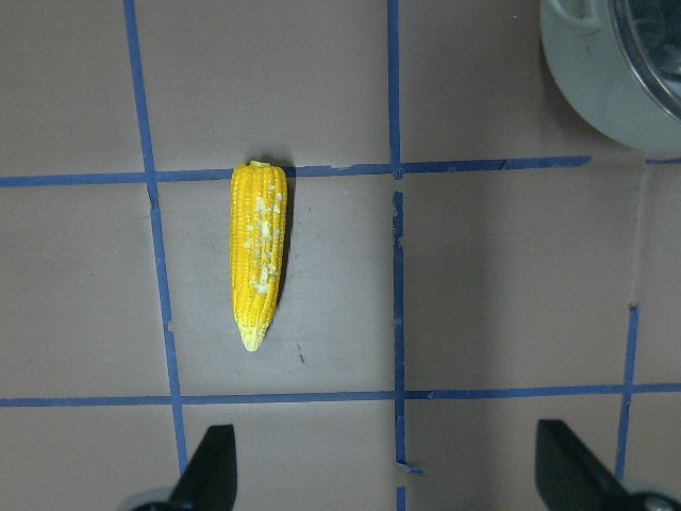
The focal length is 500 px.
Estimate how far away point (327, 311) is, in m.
0.50
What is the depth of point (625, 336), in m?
0.50
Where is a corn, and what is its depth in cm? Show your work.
Location: (259, 183)
Endpoints: (253, 350), (260, 163)
Span in the image = √((260 - 253)² + (350 - 163)²) = 187 px
Real span ≈ 17.4 cm
Distance from the camera = focal length · real span / span in the image = 500 · 17.4 / 187 = 46.5 cm
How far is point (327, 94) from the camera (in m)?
0.45
